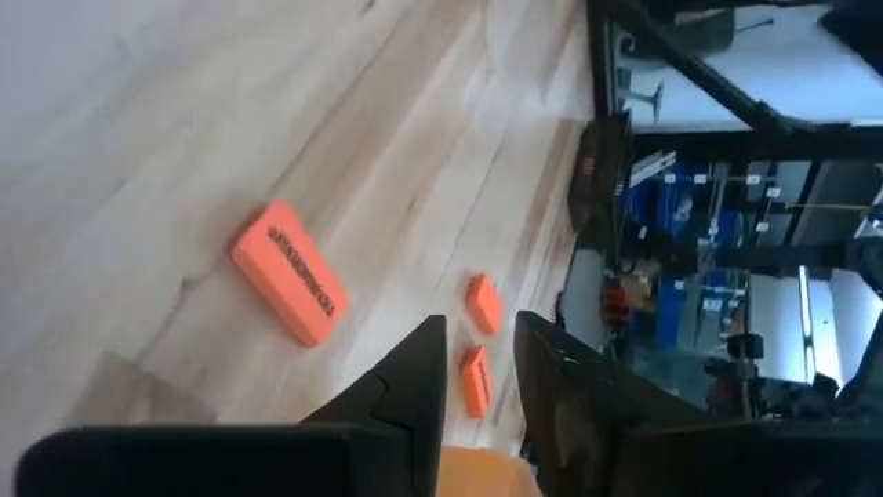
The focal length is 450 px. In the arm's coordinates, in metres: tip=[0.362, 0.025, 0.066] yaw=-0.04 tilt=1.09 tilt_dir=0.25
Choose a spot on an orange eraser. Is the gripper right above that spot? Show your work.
Orange eraser: pixel (278, 257)
Where the gripper would land: (274, 302)
Gap right in the picture ≈ 0.000 m
Gap up in the picture ≈ 0.015 m
Picture right, in the arm's axes = (cos(yaw), sin(yaw)) = (cos(-0.04), sin(-0.04)) = (0.999, -0.040)
Picture up, in the arm's axes = (-sin(yaw), cos(yaw)) = (0.040, 0.999)
Move = gap right * picture right + gap up * picture up = 0.000 * (0.999, -0.040) + 0.015 * (0.040, 0.999) = (0.001, 0.015) m
New position = tip + move = (0.362, 0.025) + (0.001, 0.015) = (0.363, 0.040) m
Length of the move = sqrt(0.001^2 + 0.015^2) = 0.015 m
Lined up (within 0.02 m)? 0.015 < 0.02, so yes
